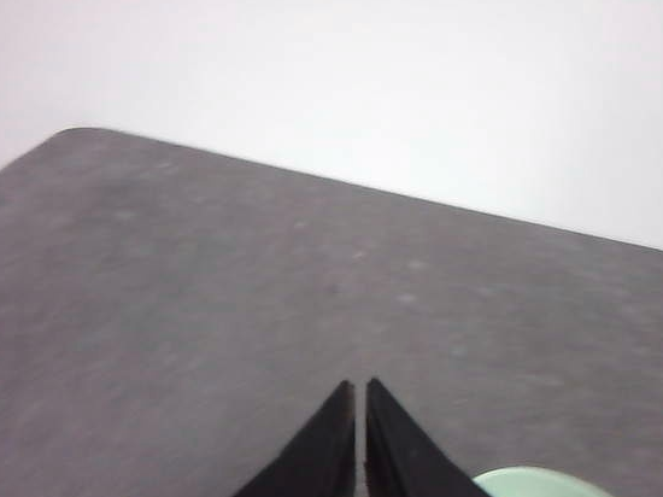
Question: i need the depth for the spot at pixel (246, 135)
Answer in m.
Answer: 0.723 m

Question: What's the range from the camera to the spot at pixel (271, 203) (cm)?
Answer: 65.5 cm

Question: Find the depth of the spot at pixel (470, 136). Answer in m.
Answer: 0.720 m

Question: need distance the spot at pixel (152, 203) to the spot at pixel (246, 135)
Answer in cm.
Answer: 18.4 cm

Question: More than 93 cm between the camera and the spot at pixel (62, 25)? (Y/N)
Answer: N

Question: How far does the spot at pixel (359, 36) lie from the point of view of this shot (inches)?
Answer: 25.9 in

